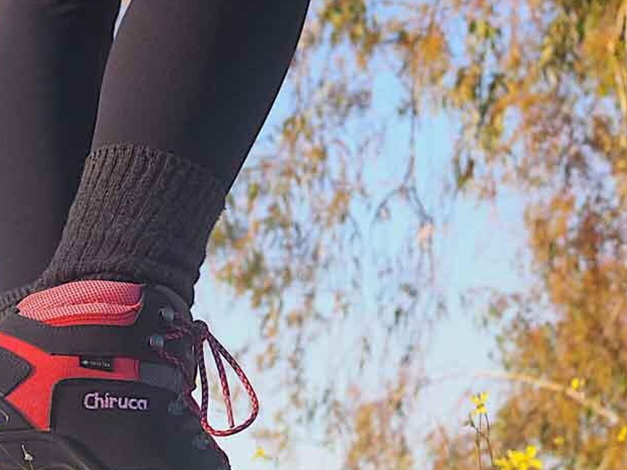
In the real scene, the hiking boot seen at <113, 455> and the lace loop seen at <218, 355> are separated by 12.2 cm, point to point.
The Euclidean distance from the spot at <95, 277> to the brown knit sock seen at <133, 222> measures 3.8 cm.
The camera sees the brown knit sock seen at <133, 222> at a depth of 111.8 cm.
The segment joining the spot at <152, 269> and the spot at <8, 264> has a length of 15.6 cm.
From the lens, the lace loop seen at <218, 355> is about 120.6 cm away.
